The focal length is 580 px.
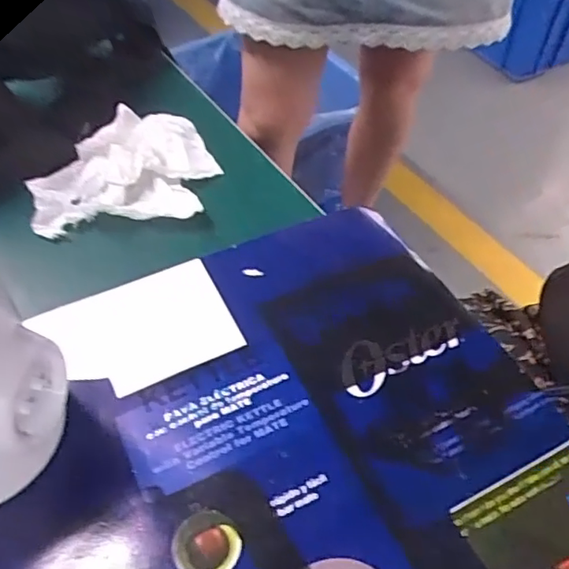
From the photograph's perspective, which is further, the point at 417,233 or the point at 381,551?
the point at 417,233

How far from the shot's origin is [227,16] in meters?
0.721

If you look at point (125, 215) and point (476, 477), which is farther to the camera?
point (125, 215)

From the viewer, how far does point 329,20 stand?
691 millimetres

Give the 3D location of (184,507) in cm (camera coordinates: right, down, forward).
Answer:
(-3.9, 8.7, 22.7)

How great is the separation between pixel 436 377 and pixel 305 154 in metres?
0.879

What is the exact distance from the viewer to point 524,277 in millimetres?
1328

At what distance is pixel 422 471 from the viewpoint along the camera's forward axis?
0.241 meters

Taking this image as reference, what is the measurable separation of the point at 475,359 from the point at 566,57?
1823 millimetres

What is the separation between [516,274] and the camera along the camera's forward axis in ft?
4.359

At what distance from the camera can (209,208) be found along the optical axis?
0.327 meters

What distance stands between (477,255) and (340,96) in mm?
475

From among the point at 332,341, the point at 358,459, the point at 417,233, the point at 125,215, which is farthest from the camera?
the point at 417,233

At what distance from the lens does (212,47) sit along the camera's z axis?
3.679 feet

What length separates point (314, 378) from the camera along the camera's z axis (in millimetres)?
266

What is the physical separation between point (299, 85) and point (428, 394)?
0.619 m

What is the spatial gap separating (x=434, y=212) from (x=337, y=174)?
28.5cm

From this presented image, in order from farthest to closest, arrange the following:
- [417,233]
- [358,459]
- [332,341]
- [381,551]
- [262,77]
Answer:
1. [417,233]
2. [262,77]
3. [332,341]
4. [358,459]
5. [381,551]

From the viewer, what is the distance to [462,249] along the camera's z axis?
132.9 centimetres

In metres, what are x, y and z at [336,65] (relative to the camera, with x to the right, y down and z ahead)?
(0.105, -0.437, 1.159)

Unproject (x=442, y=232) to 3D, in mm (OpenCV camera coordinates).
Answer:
(359, -119, 1319)

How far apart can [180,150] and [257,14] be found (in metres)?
0.424

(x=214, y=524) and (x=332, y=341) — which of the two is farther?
(x=332, y=341)
